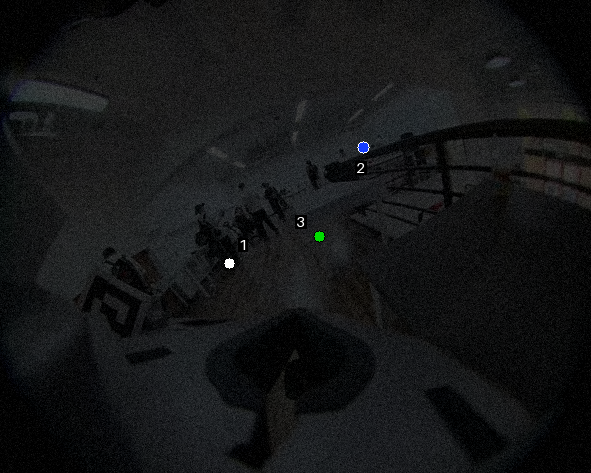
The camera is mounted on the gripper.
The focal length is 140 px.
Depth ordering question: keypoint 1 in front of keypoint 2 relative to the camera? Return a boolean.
true
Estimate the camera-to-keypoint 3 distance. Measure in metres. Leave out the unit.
2.39
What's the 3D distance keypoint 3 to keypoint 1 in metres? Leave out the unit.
2.22
